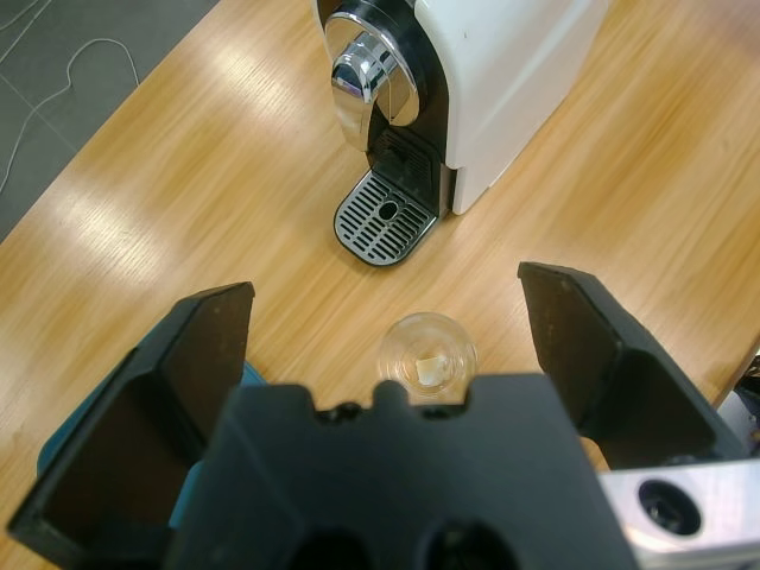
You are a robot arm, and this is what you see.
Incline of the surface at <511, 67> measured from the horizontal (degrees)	88°
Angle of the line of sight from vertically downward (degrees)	16°
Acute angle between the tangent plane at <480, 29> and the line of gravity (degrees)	25°
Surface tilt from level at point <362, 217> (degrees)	1°
